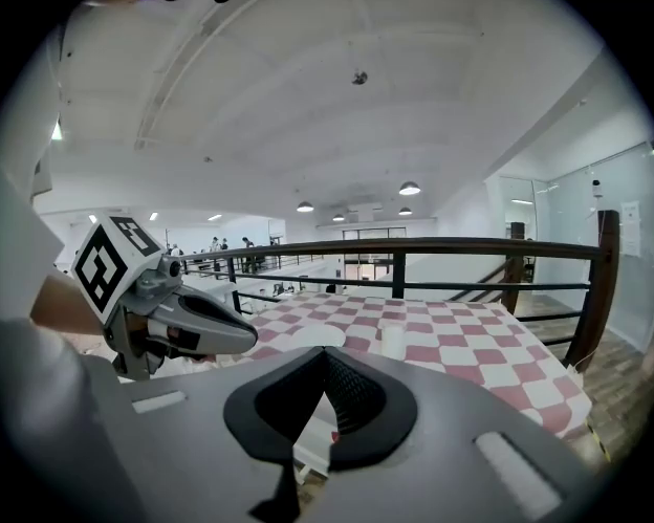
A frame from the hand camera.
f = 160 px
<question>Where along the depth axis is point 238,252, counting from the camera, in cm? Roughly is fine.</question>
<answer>Somewhere near 120 cm.</answer>
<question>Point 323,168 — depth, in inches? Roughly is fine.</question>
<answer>Point 323,168 sits about 161 in away.</answer>
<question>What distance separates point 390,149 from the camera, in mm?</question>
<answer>Depth: 3202 mm.</answer>
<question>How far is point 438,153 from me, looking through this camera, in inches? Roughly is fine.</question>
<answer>Looks like 119 in.</answer>
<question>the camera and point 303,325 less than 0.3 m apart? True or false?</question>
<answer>False</answer>
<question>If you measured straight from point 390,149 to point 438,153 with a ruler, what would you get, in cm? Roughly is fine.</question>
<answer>My estimate is 126 cm.</answer>
